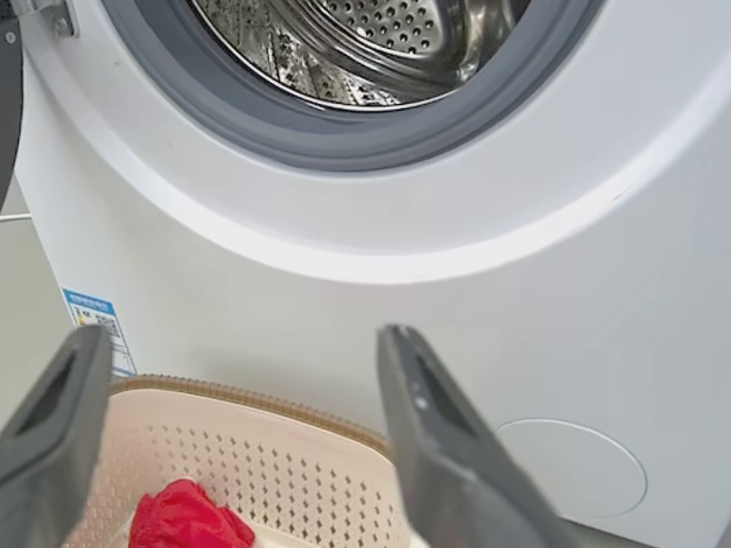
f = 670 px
The machine at (x=595, y=233) appears at a camera distance of 42.1 cm.
From the viewpoint of this photo, the cream laundry basket at (x=253, y=437) is 54.5 cm away.
The z-distance from the camera to pixel (x=484, y=219) is 46.1 cm.
From the look of it, pixel (x=633, y=521) is 55.3 cm from the camera.
Of pixel (x=357, y=172) and pixel (x=424, y=488), the more remote from the camera is pixel (x=357, y=172).
